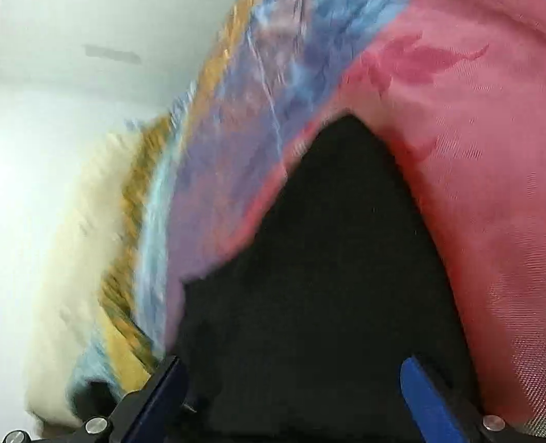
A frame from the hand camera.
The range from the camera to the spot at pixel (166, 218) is 100.0 centimetres.
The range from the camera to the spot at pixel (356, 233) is 15.1 centimetres.
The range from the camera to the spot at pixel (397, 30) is 17.8 centimetres.
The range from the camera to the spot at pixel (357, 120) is 17.2 centimetres.
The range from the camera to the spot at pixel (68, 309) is 101.4 centimetres.
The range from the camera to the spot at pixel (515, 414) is 6.6 centimetres.
